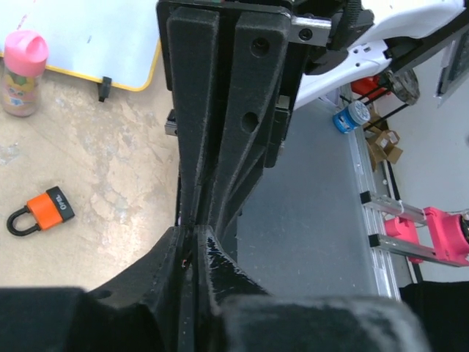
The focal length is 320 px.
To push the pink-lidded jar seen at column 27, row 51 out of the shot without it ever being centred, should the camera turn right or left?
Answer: right
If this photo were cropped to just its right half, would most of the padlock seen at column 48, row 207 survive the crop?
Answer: no
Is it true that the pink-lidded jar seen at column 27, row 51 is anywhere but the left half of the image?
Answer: no
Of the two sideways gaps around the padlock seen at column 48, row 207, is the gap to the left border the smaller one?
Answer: yes
